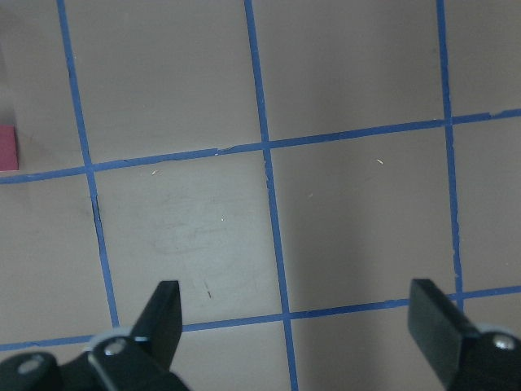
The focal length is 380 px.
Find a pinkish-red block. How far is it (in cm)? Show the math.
Position in the image: (8, 142)
Opposite edges: (8, 125), (8, 170)
Size in pixels = 170 - 125 = 45 px
True size ≈ 5.9 cm
Distance from the camera = focal length * true size / size in pixels = 380 * 5.9 / 45 = 49.8 cm
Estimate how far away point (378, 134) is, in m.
0.49
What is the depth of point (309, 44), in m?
0.48
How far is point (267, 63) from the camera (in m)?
0.49
